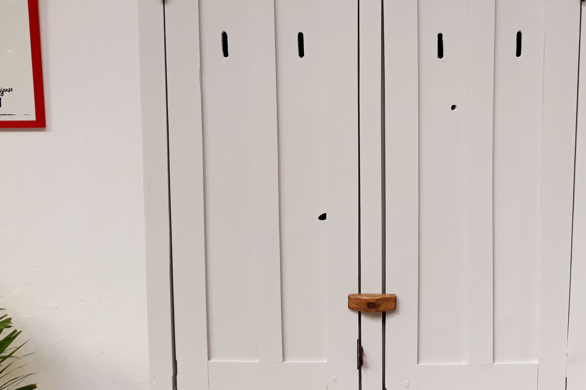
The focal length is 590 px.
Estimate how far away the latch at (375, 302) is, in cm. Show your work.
Endpoints: (348, 302), (396, 302)
True span: about 10.8 cm
Span in the image = 396 - 348 = 48 px
Depth = focal length * true span / span in the image = 590 * 10.8 / 48 = 132.8 cm
